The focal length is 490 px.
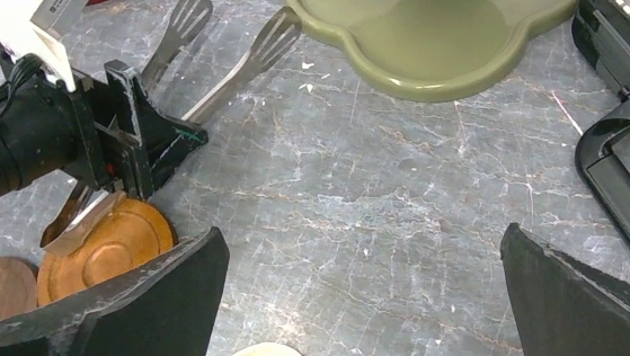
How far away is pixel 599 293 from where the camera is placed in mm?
87

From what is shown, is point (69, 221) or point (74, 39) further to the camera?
point (74, 39)

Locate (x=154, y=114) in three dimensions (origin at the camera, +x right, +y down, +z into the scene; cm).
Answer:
(-10.9, -4.4, 35.0)

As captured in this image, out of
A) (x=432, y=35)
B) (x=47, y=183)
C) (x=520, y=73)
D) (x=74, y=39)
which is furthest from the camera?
(x=74, y=39)

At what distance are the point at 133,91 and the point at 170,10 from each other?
22.3cm

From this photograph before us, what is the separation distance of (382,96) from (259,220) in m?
0.144

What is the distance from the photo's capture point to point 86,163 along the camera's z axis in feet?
1.122

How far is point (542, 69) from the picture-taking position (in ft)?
1.253

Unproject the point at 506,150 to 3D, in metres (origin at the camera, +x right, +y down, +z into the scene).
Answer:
(0.146, -0.021, 0.359)

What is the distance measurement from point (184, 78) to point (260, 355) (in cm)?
26.3

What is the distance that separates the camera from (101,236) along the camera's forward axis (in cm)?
40.0

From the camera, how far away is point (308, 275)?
0.354 meters

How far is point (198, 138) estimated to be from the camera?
40.7 cm

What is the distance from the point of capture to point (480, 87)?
15.06 inches

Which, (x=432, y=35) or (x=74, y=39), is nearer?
(x=432, y=35)

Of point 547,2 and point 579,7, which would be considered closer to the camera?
point 579,7

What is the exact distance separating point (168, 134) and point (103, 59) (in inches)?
7.19

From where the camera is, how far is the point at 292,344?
0.335 metres

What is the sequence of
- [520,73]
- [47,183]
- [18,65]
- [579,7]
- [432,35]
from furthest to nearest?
[47,183], [432,35], [520,73], [579,7], [18,65]

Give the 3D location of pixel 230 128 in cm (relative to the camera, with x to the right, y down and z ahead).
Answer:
(-7.1, -4.2, 42.8)

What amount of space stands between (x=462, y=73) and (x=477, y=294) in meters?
0.179

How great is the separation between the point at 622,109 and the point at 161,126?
324 millimetres

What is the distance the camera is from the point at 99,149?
1.125ft
